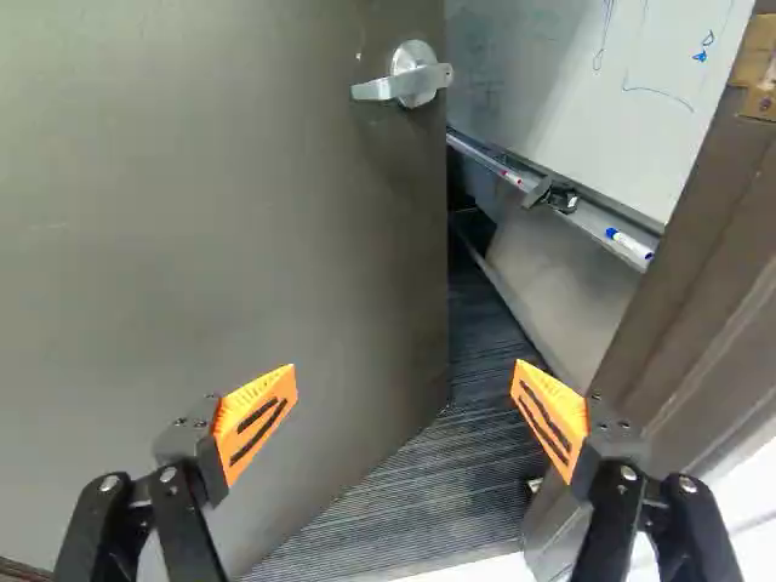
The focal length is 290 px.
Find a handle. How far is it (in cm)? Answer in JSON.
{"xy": [414, 75], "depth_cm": 38.7}
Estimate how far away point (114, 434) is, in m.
0.40
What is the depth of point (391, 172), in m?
0.51
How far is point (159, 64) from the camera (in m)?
0.28
